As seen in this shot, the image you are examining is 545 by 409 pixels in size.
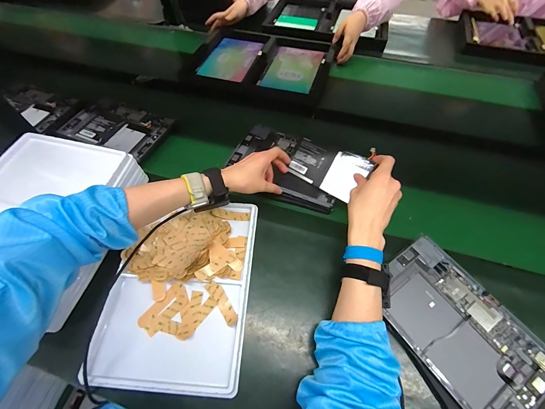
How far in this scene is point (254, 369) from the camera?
0.394m

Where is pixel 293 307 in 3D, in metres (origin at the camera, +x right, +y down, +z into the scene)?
(0.036, 0.179, 0.439)

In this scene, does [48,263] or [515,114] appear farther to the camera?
[515,114]

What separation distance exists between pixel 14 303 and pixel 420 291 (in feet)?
1.795

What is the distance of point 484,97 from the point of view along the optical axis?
76.9 cm

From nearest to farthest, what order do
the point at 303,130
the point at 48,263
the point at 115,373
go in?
the point at 48,263 < the point at 115,373 < the point at 303,130

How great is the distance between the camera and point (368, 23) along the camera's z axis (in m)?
0.813

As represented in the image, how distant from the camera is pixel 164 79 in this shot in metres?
0.773

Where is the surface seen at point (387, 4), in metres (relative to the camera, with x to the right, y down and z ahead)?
(0.367, -0.641, 0.805)

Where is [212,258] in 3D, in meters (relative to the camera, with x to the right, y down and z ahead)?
(-0.111, 0.099, 0.465)

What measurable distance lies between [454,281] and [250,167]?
0.408 meters

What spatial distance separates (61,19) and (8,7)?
11.99 inches

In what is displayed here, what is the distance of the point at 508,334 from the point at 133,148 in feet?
2.678

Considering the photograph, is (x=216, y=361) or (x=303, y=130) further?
(x=303, y=130)

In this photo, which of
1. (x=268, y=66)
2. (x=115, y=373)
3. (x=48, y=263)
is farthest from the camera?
(x=268, y=66)

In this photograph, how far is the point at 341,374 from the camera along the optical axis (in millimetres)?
309

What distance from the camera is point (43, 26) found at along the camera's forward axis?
3.512 feet

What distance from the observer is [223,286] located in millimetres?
448

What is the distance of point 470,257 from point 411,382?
0.844 ft

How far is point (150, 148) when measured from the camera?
61.6 cm

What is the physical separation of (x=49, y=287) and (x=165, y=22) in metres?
1.071

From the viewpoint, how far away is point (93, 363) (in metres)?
0.393

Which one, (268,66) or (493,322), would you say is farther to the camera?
(268,66)
